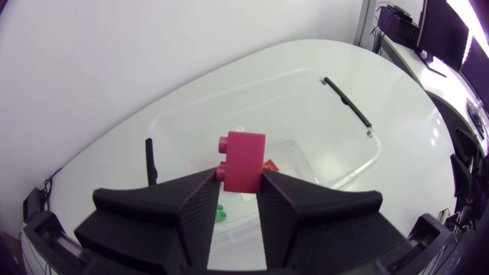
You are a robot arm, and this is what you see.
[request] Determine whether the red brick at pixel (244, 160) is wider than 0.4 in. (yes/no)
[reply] Yes.
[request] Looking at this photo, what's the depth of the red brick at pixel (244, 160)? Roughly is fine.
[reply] 4 in.
